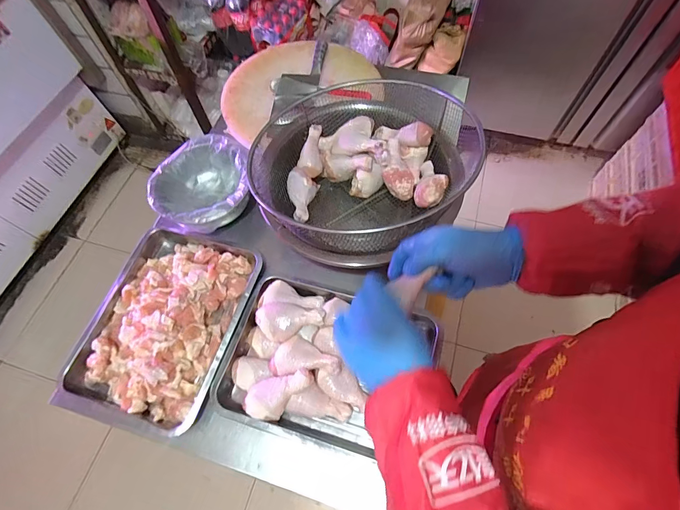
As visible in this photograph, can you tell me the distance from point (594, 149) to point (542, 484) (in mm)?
1896

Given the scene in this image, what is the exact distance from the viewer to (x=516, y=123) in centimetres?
168.0

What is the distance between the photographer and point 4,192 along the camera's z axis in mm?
1480

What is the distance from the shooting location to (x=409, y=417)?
13.02 inches

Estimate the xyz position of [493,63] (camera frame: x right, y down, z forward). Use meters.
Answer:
(0.638, -0.796, 1.481)

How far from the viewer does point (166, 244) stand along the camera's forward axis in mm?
740

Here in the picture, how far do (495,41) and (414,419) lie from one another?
5.127 feet

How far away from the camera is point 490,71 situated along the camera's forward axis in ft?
4.957

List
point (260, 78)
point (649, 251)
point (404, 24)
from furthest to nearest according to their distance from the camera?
1. point (404, 24)
2. point (260, 78)
3. point (649, 251)

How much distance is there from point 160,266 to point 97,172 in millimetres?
1481

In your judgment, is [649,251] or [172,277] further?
[172,277]

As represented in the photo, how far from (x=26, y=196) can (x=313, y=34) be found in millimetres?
1455

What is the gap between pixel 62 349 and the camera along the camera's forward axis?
64.01 inches

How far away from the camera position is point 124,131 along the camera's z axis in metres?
1.850

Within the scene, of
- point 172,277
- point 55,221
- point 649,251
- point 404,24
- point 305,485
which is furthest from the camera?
point 55,221

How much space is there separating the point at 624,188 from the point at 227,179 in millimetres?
1426

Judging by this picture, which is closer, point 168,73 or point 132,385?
point 132,385

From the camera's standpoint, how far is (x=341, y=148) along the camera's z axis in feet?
2.328

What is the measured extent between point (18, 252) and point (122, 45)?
1.008 m

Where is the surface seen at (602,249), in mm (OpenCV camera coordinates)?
(256, -6, 346)

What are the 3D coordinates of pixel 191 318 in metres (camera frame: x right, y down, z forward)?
(-0.262, 0.113, 0.628)

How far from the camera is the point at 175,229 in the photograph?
0.727 metres

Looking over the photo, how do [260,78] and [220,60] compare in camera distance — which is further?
[220,60]
